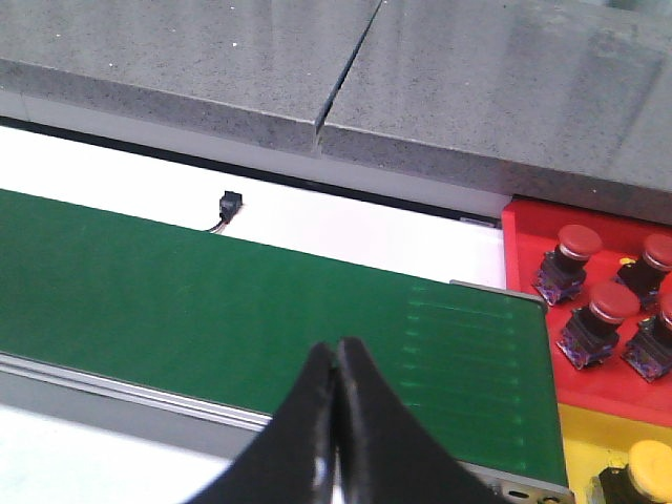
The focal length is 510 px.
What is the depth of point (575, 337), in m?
0.44
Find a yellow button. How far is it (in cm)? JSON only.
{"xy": [649, 466], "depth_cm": 31.2}
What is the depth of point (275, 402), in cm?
32.6
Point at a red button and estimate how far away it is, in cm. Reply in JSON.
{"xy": [578, 238], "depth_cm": 45.9}
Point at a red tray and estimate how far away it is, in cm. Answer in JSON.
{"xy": [610, 387], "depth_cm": 43.2}
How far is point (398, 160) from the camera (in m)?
0.54
